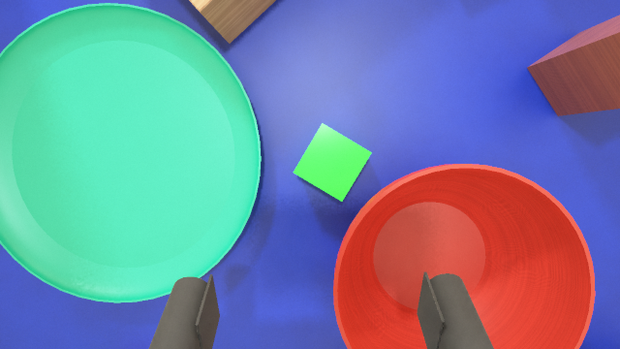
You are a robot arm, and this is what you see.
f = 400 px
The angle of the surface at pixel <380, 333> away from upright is 26 deg.
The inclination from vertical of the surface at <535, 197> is 7 deg.
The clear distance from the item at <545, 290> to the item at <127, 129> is 5.3cm.
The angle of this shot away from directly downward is 5 deg.
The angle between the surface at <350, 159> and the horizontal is 0 deg.
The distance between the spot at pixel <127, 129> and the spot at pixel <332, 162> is 11.7cm.
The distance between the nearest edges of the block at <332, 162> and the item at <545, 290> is 1.1cm.
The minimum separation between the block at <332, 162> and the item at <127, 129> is 1.8cm.
